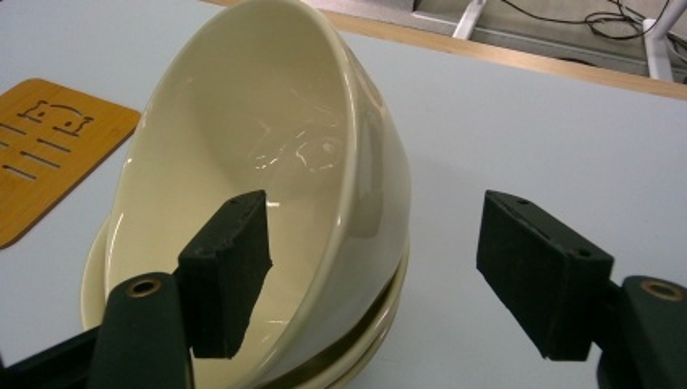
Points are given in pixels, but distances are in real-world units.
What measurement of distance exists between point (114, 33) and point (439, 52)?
349 mm

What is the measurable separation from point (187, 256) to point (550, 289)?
72 millimetres

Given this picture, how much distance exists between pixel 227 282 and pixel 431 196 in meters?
0.199

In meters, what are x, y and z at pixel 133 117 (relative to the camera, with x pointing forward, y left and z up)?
(0.296, 0.177, 0.065)

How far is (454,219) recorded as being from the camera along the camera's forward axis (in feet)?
0.785

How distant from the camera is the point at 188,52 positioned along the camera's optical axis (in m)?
0.147

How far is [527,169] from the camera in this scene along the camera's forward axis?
0.265 m

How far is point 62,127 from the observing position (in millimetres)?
290

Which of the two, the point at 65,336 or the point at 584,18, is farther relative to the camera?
the point at 584,18

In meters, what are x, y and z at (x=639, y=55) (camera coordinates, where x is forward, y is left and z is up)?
(1.503, -1.272, 0.594)

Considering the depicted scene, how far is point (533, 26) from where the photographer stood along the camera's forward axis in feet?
5.381

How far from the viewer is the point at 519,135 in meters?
0.285

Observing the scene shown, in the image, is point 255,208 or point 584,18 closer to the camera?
point 255,208

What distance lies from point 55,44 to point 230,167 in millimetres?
348

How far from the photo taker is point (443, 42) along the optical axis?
39.9 centimetres

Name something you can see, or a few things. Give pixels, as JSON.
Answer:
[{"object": "tilted cream bowl", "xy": [268, 187]}]

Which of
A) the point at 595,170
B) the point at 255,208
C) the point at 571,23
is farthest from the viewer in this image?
the point at 571,23

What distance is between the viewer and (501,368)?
0.608ft
